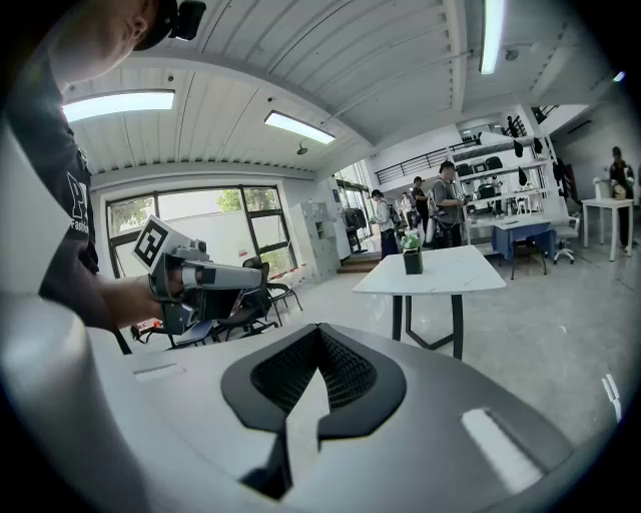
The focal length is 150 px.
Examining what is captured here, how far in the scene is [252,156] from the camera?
8.293 feet

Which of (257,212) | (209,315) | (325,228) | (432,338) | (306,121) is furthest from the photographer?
(325,228)

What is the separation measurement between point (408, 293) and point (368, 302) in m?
1.606

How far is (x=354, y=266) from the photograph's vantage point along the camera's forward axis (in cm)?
365.8

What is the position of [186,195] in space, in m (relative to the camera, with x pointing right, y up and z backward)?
(-2.588, 1.088, -2.237)

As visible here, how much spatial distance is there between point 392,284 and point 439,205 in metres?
1.756

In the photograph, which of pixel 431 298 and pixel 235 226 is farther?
pixel 235 226

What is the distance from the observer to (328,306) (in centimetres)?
226.4

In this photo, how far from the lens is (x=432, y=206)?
1.808 meters

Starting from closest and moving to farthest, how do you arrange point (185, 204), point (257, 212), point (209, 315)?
point (209, 315), point (185, 204), point (257, 212)

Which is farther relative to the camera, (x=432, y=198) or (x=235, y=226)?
(x=235, y=226)

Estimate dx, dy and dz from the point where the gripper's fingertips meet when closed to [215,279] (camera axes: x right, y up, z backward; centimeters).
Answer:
(-13.0, 1.8, -6.5)

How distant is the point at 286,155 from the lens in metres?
2.888

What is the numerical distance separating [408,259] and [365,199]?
493.5 centimetres

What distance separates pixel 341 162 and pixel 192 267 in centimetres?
416.4

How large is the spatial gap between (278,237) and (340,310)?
2372mm

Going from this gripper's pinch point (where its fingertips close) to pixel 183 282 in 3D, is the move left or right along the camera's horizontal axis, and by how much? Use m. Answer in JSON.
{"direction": "left", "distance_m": 0.175}

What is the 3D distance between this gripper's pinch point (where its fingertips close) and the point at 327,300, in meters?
2.481

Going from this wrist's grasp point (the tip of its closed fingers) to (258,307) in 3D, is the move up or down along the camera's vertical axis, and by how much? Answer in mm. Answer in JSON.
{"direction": "down", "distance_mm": 568}

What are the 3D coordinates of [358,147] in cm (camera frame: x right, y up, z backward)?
(88.0, 246.5, -308.5)

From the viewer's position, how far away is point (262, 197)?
339.8 cm

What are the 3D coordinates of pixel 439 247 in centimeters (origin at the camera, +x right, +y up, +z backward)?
(216.9, 7.6, -234.3)

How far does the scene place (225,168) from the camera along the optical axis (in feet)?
7.794

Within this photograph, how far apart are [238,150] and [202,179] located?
84.6cm

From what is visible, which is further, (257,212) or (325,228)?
(325,228)

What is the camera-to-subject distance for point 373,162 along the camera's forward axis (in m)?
5.365

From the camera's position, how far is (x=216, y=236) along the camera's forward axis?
2.631m
